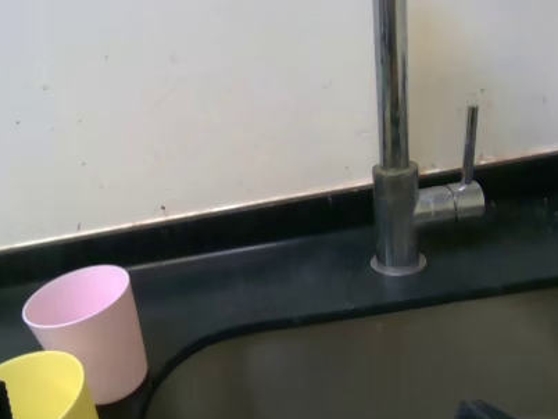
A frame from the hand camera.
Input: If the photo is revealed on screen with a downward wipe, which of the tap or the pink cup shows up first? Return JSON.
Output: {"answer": "the tap"}
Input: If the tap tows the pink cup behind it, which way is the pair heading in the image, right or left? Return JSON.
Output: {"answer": "right"}
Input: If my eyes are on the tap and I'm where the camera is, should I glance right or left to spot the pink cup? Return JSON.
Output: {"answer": "left"}
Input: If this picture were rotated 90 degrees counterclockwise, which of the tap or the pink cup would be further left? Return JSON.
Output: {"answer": "the tap"}
